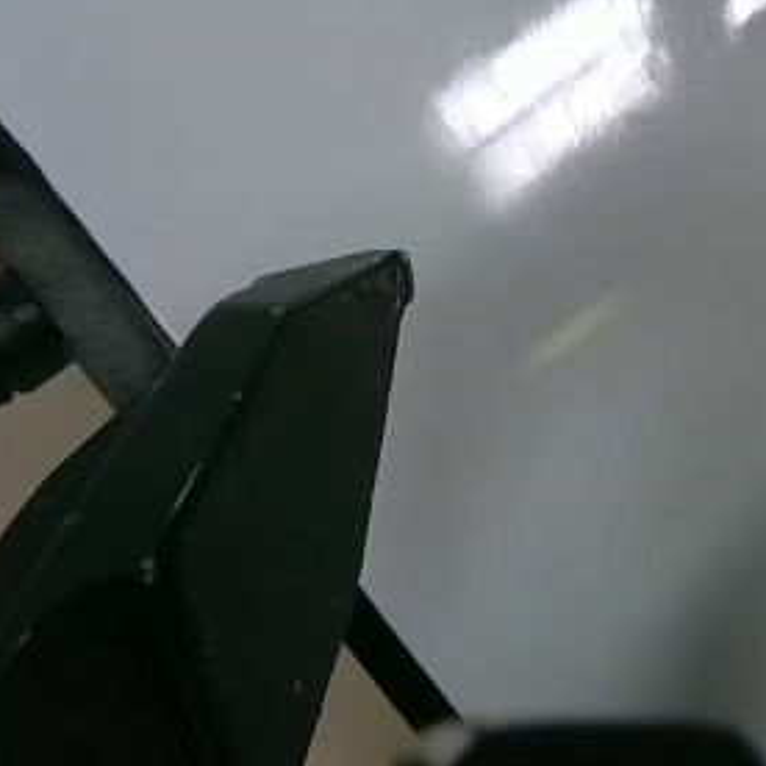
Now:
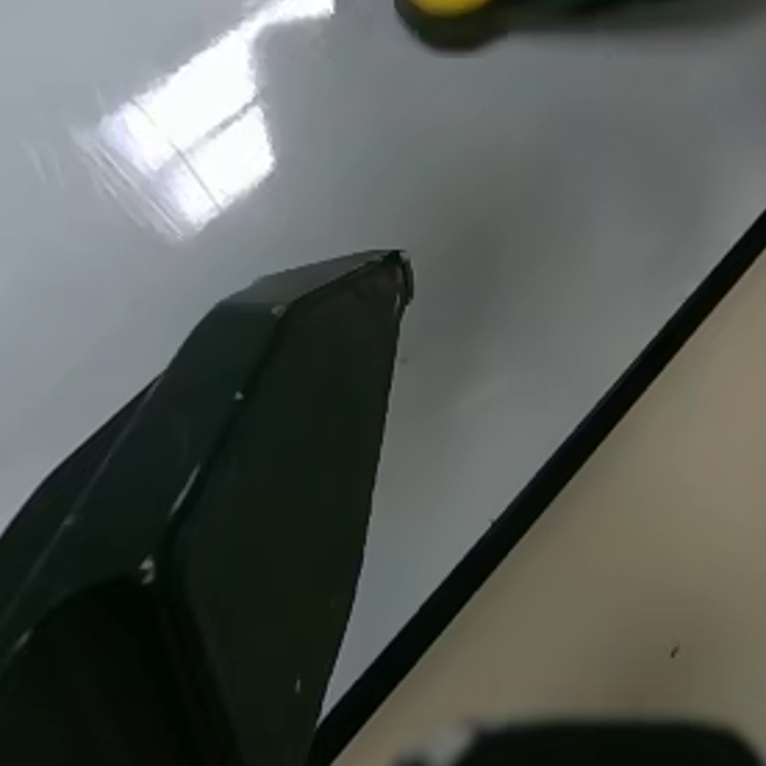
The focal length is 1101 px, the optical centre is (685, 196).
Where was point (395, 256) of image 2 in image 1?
on the gripper
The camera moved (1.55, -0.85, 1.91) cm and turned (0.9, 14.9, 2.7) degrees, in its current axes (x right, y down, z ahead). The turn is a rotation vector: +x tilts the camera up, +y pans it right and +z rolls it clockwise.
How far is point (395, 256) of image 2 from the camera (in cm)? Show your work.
Match in image 1: it moves with the camera, so can't triangulate
Estimated depth ≈ 10.6 cm
